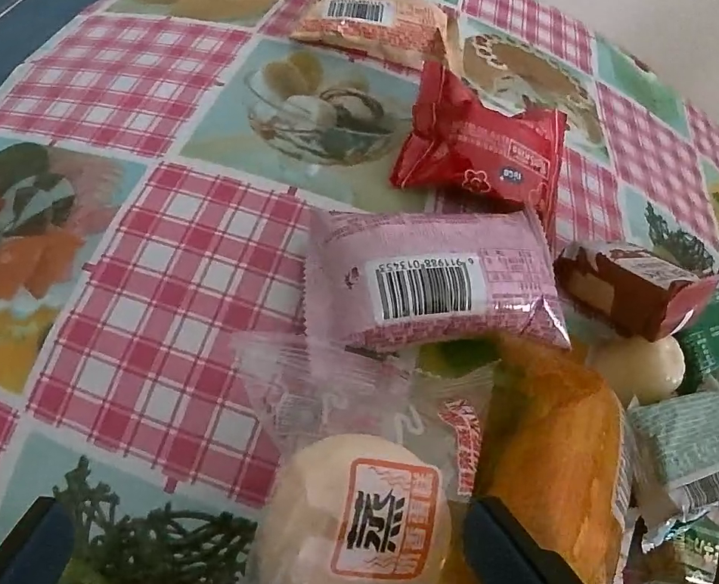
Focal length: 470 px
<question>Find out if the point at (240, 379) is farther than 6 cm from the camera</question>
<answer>yes</answer>
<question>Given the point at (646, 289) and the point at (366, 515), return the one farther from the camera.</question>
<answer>point at (646, 289)</answer>
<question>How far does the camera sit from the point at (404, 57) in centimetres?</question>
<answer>25.8</answer>
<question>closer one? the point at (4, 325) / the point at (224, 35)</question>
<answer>point at (4, 325)</answer>
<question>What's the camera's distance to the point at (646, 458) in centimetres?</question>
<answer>14.8</answer>
